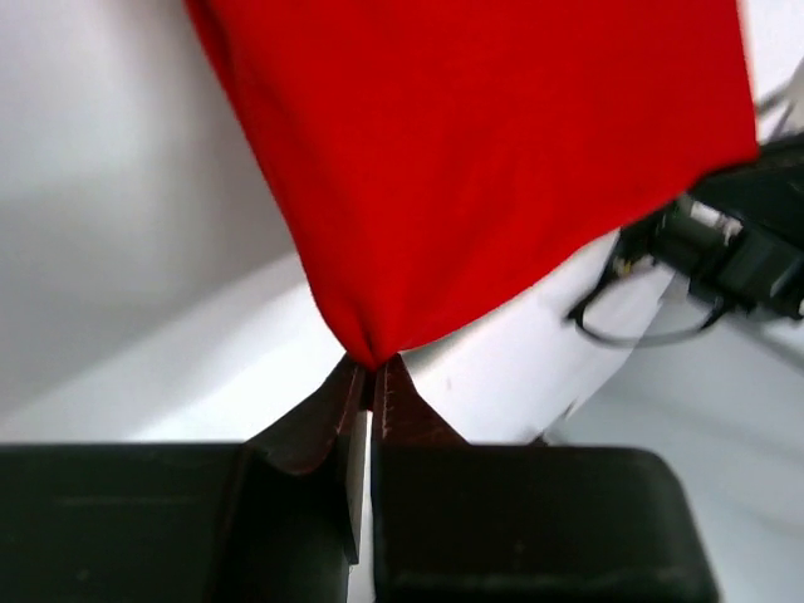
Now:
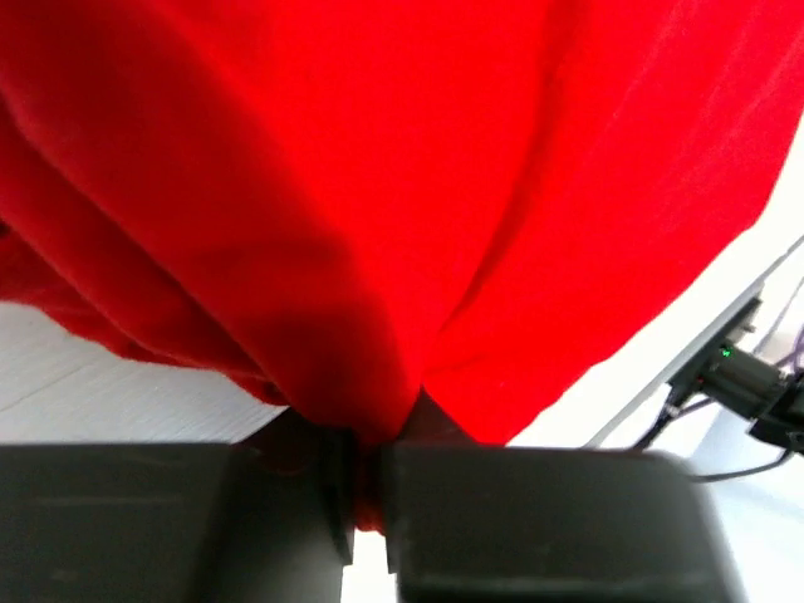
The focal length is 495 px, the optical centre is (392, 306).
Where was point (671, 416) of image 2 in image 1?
[617, 274]
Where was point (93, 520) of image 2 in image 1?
on the gripper
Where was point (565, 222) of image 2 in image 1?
out of view
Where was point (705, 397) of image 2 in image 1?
[651, 258]
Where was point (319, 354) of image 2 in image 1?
moved
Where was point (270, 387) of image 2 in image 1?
on the gripper
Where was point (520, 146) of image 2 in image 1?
out of view
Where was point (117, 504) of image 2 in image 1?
on the gripper
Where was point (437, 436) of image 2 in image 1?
on the gripper
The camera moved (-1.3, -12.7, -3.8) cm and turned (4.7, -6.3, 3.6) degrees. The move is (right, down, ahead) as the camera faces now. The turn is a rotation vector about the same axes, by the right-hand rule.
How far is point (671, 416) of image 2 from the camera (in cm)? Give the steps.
In image 1: (617, 274)
Lens distortion: small
Corrected for the turn = (617, 274) rotated by (-4.7, 6.3, -3.6) degrees = (684, 297)
Parallax in y = 297 - 416 = -119 px
Pixels from centre = 297 - 306 = -9 px
Depth = (focal length * move down - pixels from centre * move ahead) / parallax = (495 * (-12.7) - (-9) * (-3.8)) / (-119) = (-6286.5 - 34.2) / (-119) = -6320.7 / (-119) = 53.1 cm
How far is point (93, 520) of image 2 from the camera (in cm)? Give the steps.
In image 1: it moves with the camera, so can't triangulate
Depth by eye ~ 3.8 cm
